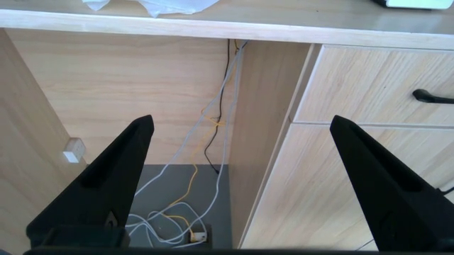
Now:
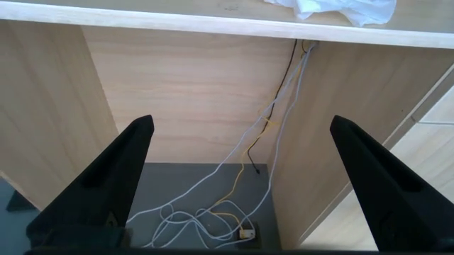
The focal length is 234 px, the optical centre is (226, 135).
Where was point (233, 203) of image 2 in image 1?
[188, 205]
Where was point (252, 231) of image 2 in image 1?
[204, 234]
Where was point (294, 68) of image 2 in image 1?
[232, 66]
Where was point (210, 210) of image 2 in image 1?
[163, 213]
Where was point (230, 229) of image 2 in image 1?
[181, 232]
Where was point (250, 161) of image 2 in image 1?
[208, 162]
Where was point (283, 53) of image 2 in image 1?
[219, 51]
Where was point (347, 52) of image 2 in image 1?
[261, 48]
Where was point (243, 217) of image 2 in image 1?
[194, 220]
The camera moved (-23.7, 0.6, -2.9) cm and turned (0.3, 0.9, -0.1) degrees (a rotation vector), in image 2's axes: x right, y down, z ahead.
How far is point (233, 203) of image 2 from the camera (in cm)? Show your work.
Match in image 1: (188, 205)
Lens distortion: small
Without the rotation = (188, 205) rotated by (-0.3, -0.9, 0.1) degrees = (184, 206)
Shift in x = 184 - 233 = -49 px
Pixels from centre = 184 - 226 = -42 px
Depth = (focal length * move right - pixels from centre * move ahead) / shift = (234 * (-23.7) - (-42) * (-2.9)) / (-49) = (-5545.8 - 121.8) / (-49) = -5667.6 / (-49) = 115.7 cm
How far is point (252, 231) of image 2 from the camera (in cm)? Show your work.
Match in image 1: (204, 234)
Lens distortion: small
Without the rotation = (204, 234) rotated by (-0.3, -0.9, 0.1) degrees = (200, 236)
Shift in x = 200 - 252 = -52 px
Pixels from centre = 200 - 226 = -26 px
Depth = (focal length * move right - pixels from centre * move ahead) / shift = (234 * (-23.7) - (-26) * (-2.9)) / (-52) = (-5545.8 - 75.4) / (-52) = -5621.2 / (-52) = 108.1 cm
